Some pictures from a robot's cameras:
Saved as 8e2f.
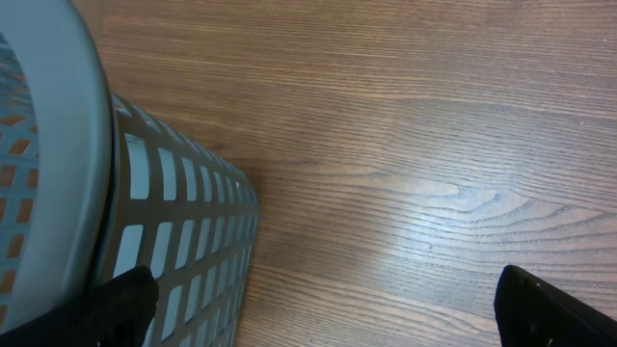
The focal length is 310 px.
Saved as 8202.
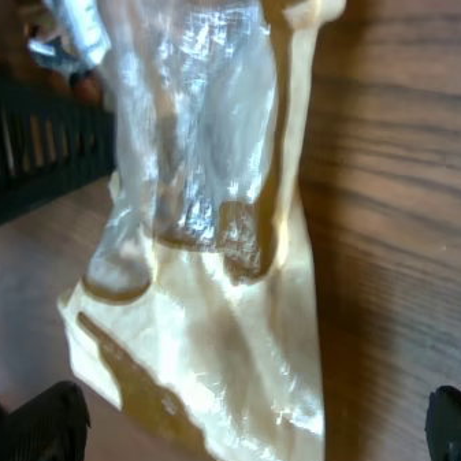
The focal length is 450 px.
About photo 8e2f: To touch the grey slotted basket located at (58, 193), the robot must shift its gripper 6cm left, 4cm up and 1cm back.
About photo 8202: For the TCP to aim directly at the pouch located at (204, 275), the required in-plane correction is 2cm left and 1cm up.
